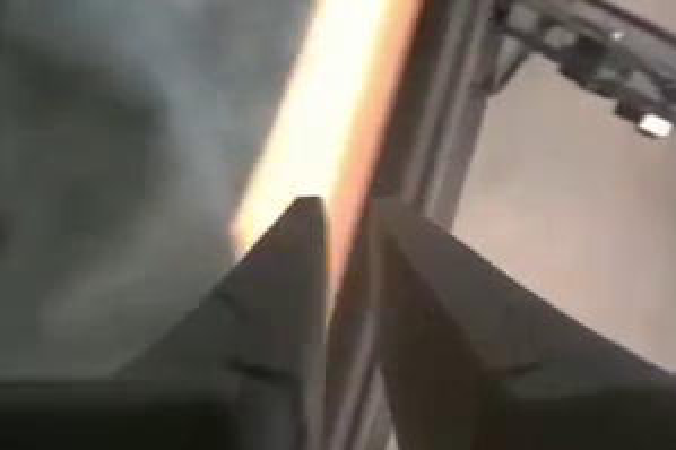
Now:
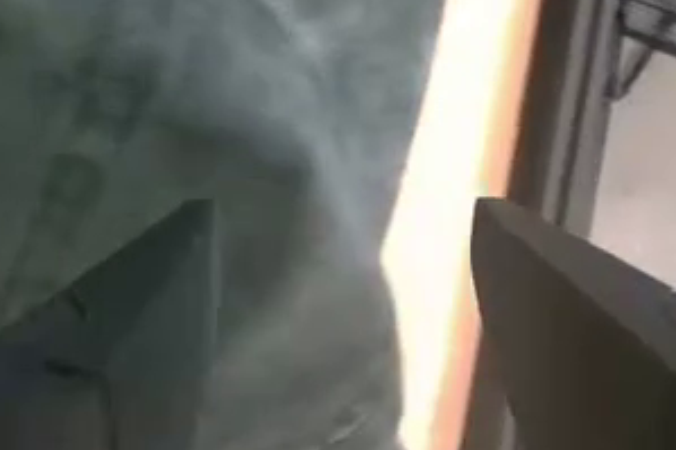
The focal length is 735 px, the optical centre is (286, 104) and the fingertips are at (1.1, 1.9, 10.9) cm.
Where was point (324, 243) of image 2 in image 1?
[171, 186]
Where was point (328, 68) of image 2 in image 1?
[197, 19]
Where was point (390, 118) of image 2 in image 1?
[260, 80]
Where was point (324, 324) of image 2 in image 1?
[168, 278]
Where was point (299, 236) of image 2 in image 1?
[148, 179]
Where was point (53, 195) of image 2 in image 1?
out of view
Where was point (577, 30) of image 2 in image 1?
[455, 21]
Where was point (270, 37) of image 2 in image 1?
out of view
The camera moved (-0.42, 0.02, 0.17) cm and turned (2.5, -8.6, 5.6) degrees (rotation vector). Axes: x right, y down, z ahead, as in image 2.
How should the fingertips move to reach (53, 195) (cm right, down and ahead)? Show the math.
Match in image 1: out of view, so can't triangulate
Depth: about 13.0 cm
Right of the camera = (x - centre x) * depth / focal length = (53 - 286) * 13.0 / 735 = -4.1 cm
Down from the camera = (y - centre y) * depth / focal length = (195 - 104) * 13.0 / 735 = 1.6 cm
From the fingertips = (right, down, depth) - fingertips = (-4.1, 1.6, 13.0) - (1.1, 1.9, 10.9) = (-5.2, -0.3, 2.1) cm
If I closed now, would that point be between the fingertips? no
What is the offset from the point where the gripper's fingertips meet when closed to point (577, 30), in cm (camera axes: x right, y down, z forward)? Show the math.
Match in image 1: (455, 21)
Lens distortion: small, but the parallax is too slight for a reliable depth
Depth: about 28.2 cm
Right of the camera = (x - centre x) * depth / focal length = (577 - 286) * 28.2 / 735 = 11.2 cm
Down from the camera = (y - centre y) * depth / focal length = (30 - 104) * 28.2 / 735 = -2.8 cm
From the fingertips = (right, down, depth) - fingertips = (11.2, -2.8, 28.2) - (1.1, 1.9, 10.9) = (10.1, -4.7, 17.3) cm
If I closed now, would that point be between the fingertips? no
